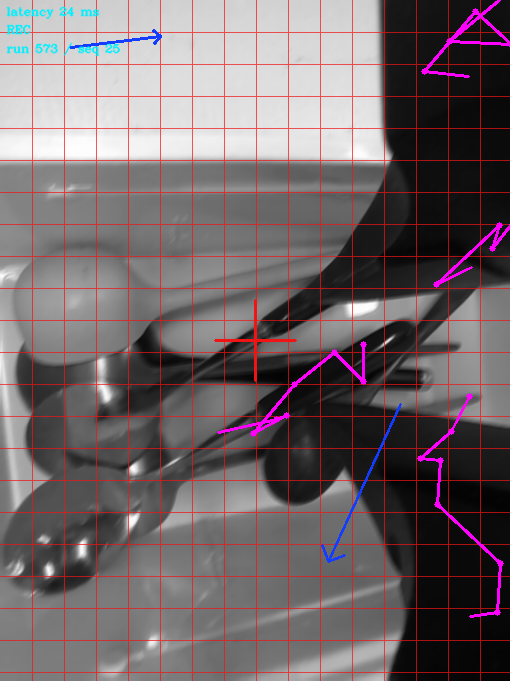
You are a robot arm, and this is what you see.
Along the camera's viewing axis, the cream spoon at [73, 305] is 14.4 centimeters out.
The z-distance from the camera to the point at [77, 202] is 11.7 centimeters.
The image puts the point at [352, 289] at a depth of 9.8 centimeters.
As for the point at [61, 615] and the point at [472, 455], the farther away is the point at [61, 615].
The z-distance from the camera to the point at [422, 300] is 21.8 centimeters.
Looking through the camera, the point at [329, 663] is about 10.7 centimeters away.
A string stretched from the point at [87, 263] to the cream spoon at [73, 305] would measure 1.6 centimeters.
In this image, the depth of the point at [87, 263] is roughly 14.8 centimeters.
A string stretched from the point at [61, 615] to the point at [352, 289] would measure 13.8 centimeters.
